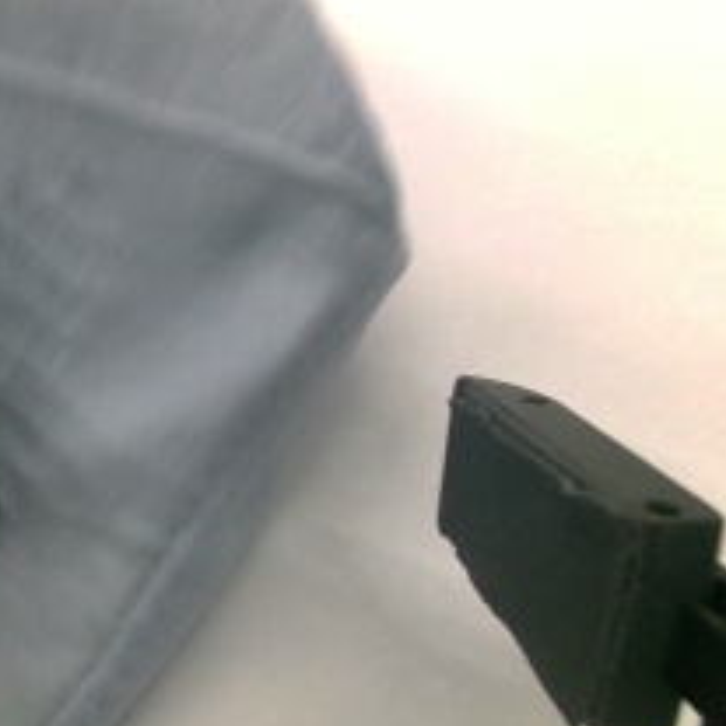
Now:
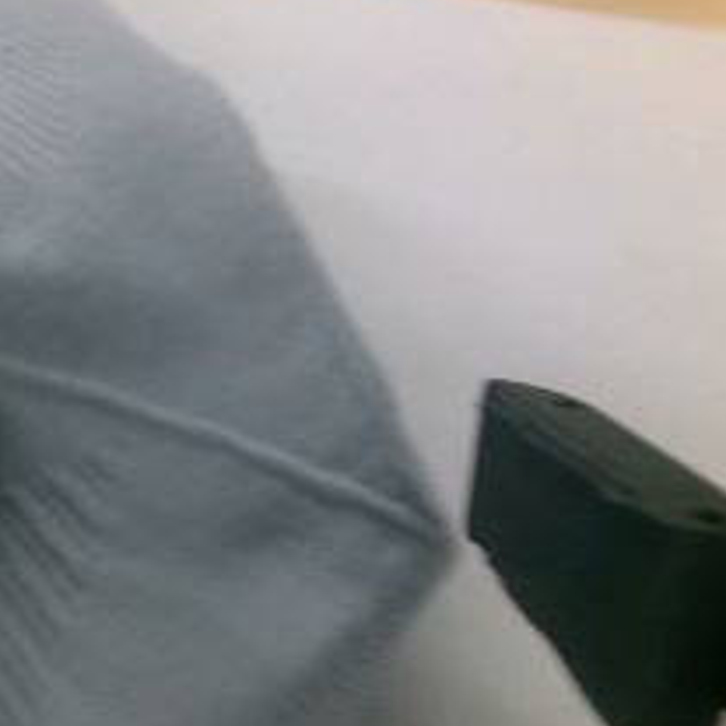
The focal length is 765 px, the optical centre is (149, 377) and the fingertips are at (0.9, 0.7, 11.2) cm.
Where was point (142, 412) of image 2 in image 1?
[135, 113]
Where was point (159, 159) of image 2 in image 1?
out of view
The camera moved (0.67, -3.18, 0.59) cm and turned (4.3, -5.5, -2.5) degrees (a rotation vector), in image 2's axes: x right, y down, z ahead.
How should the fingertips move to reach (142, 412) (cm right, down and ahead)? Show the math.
Same point in image 1: (135, 113)
Lens distortion: small
Without the rotation = (135, 113) rotated by (-4.3, 5.5, 2.5) degrees = (218, 176)
Parallax in y = 176 - 412 = -236 px
Pixels from centre = 176 - 377 = -201 px
Depth = (focal length * move down - pixels from centre * move ahead) / parallax = (765 * (-3.18) - (-201) * 0.59) / (-236) = (-2432.7 - (-118.59)) / (-236) = -2314.11 / (-236) = 9.8 cm
Right of the camera = (x - centre x) * depth / focal length = (142 - 149) * 9.8 / 765 = -0.1 cm
Down from the camera = (y - centre y) * depth / focal length = (412 - 377) * 9.8 / 765 = 0.4 cm
From the fingertips = (right, down, depth) - fingertips = (-0.1, 0.4, 9.8) - (0.9, 0.7, 11.2) = (-1.0, -0.3, -1.4) cm
Between the fingers? yes
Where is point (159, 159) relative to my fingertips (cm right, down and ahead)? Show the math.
Same point in image 1: out of view, so can't triangulate
Depth ~ 11.0 cm
Right of the camera = (x - centre x) * depth / focal length = (159 - 149) * 11.0 / 765 = 0.1 cm
Down from the camera = (y - centre y) * depth / focal length = (159 - 377) * 11.0 / 765 = -3.1 cm
From the fingertips = (right, down, depth) - fingertips = (0.1, -3.1, 11.0) - (0.9, 0.7, 11.2) = (-0.8, -3.8, -0.2) cm
Between the fingers? no
